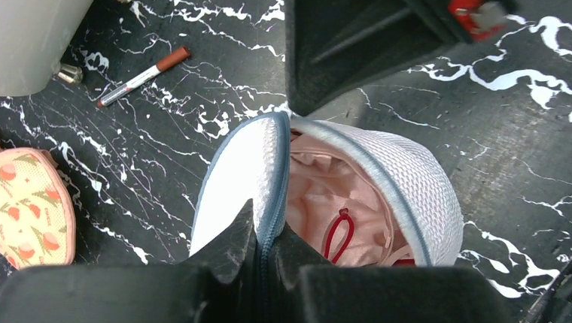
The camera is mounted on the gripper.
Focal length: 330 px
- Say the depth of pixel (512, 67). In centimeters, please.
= 26.5
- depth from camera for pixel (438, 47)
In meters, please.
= 0.117
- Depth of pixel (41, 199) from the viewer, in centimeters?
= 37.6
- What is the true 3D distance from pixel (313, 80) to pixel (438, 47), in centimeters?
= 5.1
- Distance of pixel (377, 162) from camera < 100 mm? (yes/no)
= No.
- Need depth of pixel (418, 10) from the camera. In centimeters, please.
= 10.4
